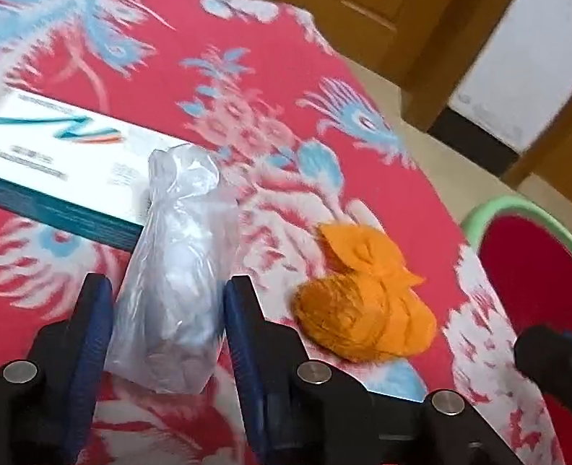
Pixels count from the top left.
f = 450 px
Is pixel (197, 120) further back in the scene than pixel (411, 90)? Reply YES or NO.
NO.
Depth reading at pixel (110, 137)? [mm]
166 millimeters.
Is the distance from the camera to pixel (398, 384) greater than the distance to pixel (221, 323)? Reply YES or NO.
YES.
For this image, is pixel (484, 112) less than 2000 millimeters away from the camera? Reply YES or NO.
YES.
